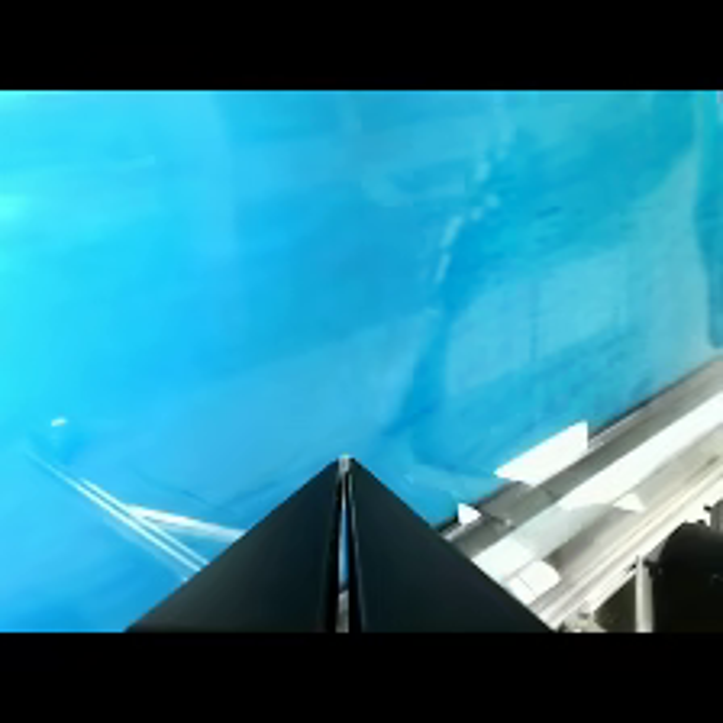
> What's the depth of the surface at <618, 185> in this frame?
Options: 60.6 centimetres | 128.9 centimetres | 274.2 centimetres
60.6 centimetres
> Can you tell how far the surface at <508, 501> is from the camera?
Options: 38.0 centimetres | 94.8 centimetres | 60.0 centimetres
60.0 centimetres
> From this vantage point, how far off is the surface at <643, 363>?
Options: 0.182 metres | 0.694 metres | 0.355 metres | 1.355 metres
0.694 metres
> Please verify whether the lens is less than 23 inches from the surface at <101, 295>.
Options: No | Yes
Yes
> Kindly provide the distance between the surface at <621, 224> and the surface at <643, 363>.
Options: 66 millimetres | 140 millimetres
140 millimetres
